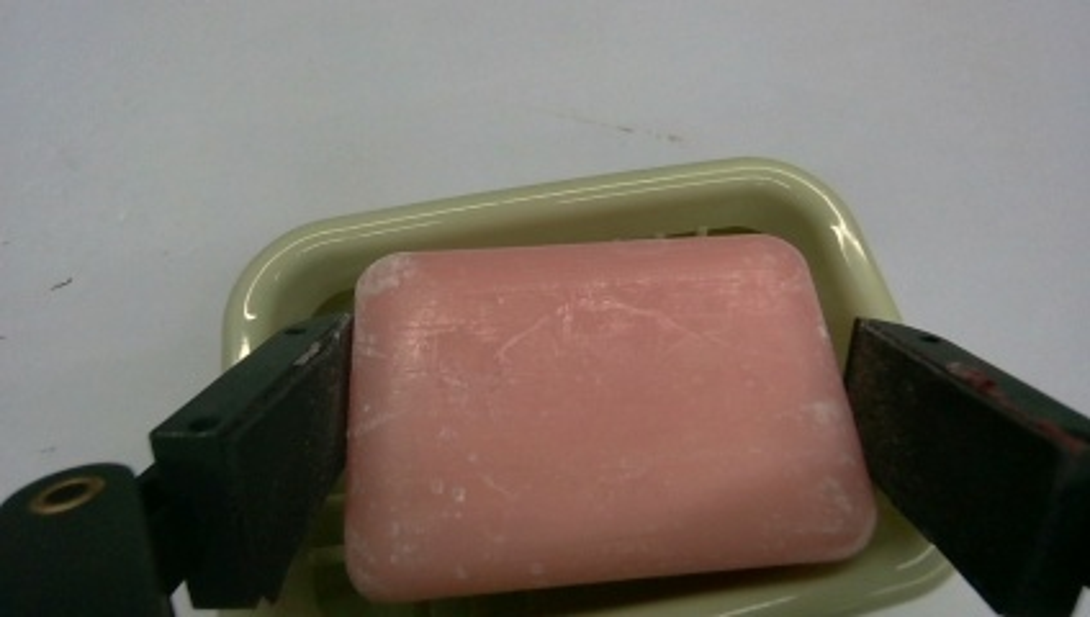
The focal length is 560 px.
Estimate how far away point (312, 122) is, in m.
0.155
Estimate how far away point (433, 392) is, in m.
0.081
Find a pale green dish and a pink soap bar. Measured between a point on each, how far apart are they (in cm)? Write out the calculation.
Pale green dish: at (736, 196), depth ≈ 11.5 cm
Pink soap bar: at (602, 430), depth ≈ 7.9 cm
Gap in the image plane ≈ 5.1 cm
Depth gap = 11.5 - 7.9 = 3.6 cm
Straight-line distance = √(gap in the image plane² + depth gap²) = √(5.1² + 3.6²) = 6.2 cm
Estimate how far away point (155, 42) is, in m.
0.164
